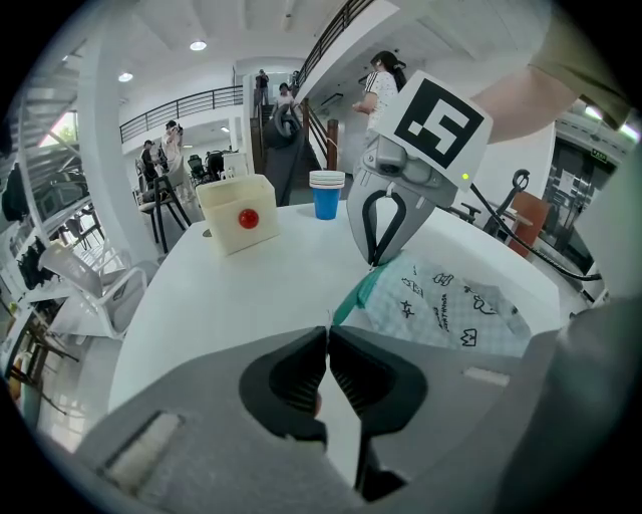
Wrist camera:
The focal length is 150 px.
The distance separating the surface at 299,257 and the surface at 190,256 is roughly 8in.
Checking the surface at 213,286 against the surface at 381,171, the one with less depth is the surface at 381,171.
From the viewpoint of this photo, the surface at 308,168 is 115in away.
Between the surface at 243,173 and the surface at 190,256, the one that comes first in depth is the surface at 190,256.
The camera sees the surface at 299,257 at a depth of 9in.
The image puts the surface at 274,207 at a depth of 10in.
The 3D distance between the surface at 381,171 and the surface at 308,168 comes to 130in.
